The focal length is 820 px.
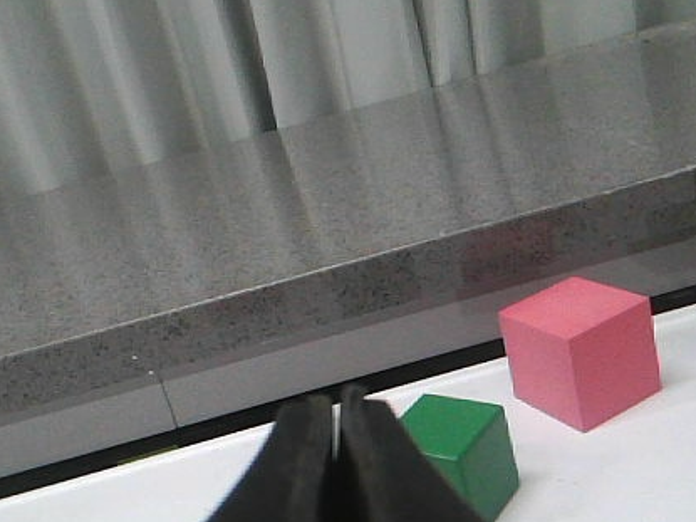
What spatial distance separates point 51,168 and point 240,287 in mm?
689

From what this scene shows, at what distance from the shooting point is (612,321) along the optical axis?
1.503 ft

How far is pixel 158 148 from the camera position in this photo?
3.723 feet

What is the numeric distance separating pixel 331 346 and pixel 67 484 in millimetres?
200

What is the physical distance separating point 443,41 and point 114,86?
1.479ft

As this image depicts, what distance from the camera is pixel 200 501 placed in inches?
19.51

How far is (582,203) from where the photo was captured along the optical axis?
53.7cm

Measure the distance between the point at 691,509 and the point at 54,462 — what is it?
40.1 centimetres

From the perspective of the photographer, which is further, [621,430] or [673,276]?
[673,276]

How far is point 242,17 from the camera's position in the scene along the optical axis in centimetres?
111.7

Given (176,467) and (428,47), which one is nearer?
(176,467)

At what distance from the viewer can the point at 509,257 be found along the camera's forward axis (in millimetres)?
545

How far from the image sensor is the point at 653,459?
431 mm

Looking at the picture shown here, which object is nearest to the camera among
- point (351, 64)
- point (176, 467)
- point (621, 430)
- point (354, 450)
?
point (354, 450)

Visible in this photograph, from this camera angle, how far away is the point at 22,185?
113.7cm

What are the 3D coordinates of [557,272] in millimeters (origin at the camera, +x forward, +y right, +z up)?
(554, 140, -8)

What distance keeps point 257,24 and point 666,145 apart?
654 mm

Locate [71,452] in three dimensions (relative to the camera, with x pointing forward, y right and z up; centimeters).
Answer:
(56.0, -18.9, -13.0)

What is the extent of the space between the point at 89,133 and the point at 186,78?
16.0 cm

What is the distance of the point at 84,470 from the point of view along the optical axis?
22.40 inches

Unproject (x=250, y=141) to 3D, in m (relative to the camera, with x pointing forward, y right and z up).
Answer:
(1.088, -0.129, 0.158)

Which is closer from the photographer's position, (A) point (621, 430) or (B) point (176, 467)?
(A) point (621, 430)

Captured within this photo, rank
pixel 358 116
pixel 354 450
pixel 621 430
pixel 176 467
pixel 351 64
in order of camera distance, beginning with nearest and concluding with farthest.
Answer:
pixel 354 450 < pixel 621 430 < pixel 176 467 < pixel 358 116 < pixel 351 64
